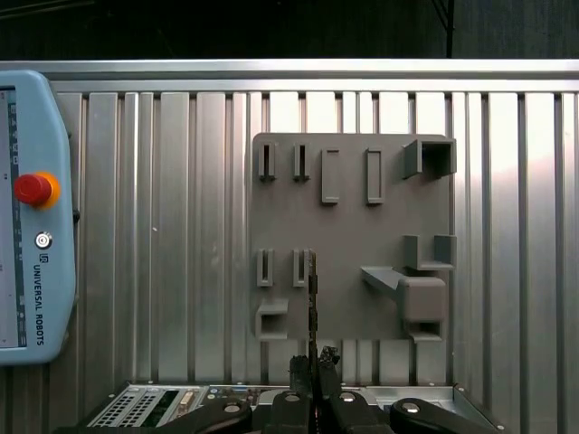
Estimate how far from the lens the point at (18, 280) is. (in inches)
Answer:
13.9 inches
Between the point at (115, 17) and the point at (241, 160), which is nearer the lens?
Answer:
The point at (241, 160)
What is the distance between the camera and the point at (546, 391) (inches)?
Answer:
14.9 inches
What's the range from the camera to the point at (329, 14) (inches)?
Answer:
46.8 inches
the depth at the point at (486, 135) (inches)?
Answer:
15.2 inches
How much is the distance from the point at (486, 135) to the point at (546, 391) (inches)?
Answer:
11.1 inches
Where along the depth axis is the point at (162, 214), counting from the camera (inches)?
Answer:
15.2 inches
